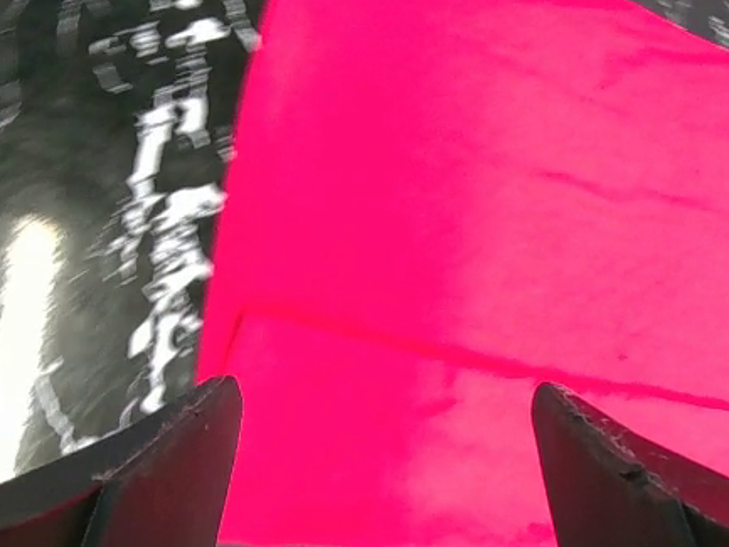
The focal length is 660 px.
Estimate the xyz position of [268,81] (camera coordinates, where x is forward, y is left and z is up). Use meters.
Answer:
(0.319, 0.045, 0.091)

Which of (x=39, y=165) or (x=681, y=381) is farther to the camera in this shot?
(x=681, y=381)

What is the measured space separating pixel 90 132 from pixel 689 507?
0.289 m

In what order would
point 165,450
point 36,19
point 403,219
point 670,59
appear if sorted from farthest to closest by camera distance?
point 670,59 > point 403,219 > point 36,19 > point 165,450

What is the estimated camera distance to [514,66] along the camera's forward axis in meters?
0.356

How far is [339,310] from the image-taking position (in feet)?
1.088

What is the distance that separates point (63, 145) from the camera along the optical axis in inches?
11.62

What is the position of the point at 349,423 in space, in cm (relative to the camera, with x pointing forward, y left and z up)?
(33.5, 0.8, -7.7)

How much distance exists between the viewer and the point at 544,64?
0.361 metres

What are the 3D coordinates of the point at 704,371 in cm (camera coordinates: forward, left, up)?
(40.4, -21.7, -6.2)

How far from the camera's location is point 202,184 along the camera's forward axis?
1.027 ft

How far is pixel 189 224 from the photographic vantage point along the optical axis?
0.312m

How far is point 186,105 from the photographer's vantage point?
0.310 m

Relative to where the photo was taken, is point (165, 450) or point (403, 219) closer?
point (165, 450)

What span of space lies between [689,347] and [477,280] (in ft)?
0.510

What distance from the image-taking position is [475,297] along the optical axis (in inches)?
13.96

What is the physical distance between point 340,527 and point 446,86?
0.772ft

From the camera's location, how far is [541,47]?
0.360 metres

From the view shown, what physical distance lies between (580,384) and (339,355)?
14.8cm

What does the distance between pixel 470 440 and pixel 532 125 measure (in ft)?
0.580

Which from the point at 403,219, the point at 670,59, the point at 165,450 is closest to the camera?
the point at 165,450

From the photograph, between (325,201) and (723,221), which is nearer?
(325,201)

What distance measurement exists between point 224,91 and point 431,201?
11.5 centimetres
